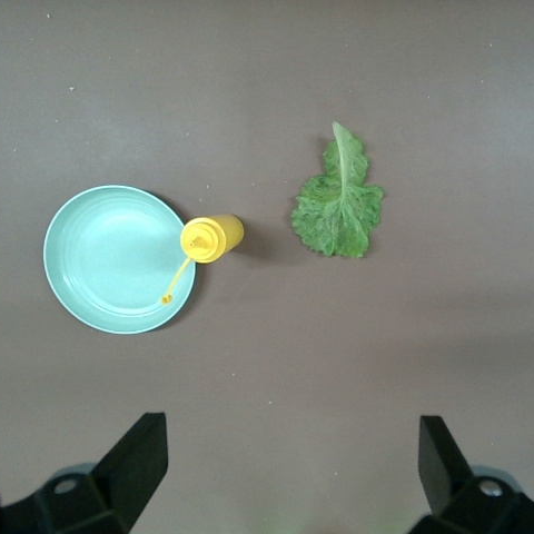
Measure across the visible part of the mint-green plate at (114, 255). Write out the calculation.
True span ~ 19.8 cm
Edge pixels: (96, 187), (138, 331)
Apparent span = sqrt((138 - 96)**2 + (331 - 187)**2) = 150 px
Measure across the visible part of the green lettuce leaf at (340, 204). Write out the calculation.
True span ~ 14.0 cm
Edge pixels: (318, 250), (365, 156)
Apparent span = sqrt((365 - 318)**2 + (250 - 156)**2) = 105 px
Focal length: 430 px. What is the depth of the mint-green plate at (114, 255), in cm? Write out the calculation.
Distance from the camera = focal length * true span / apparent span = 430 * 19.8 / 150 = 56.8 cm
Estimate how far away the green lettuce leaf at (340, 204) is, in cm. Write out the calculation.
Distance from the camera = focal length * true span / apparent span = 430 * 14.0 / 105 = 57.3 cm
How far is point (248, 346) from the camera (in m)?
0.61
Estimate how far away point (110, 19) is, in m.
0.54
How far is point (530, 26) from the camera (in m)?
0.55
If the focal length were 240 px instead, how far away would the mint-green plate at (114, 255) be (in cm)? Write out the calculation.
Distance from the camera = focal length * true span / apparent span = 240 * 19.8 / 150 = 31.7 cm
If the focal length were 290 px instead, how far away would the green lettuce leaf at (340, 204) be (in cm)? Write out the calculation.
Distance from the camera = focal length * true span / apparent span = 290 * 14.0 / 105 = 38.7 cm
